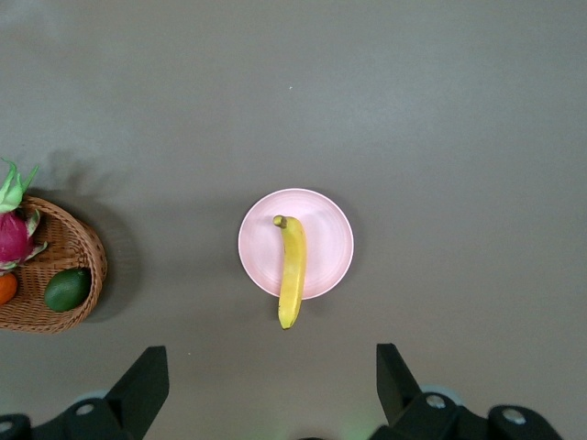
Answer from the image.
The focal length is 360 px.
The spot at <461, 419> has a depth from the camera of 0.10 m.
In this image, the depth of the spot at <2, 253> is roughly 0.55 m.
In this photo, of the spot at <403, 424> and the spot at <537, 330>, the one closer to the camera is the spot at <403, 424>.
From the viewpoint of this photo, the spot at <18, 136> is 0.62 m away.
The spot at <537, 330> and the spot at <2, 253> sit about 0.91 m from each other.
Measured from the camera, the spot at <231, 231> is 0.63 m away.
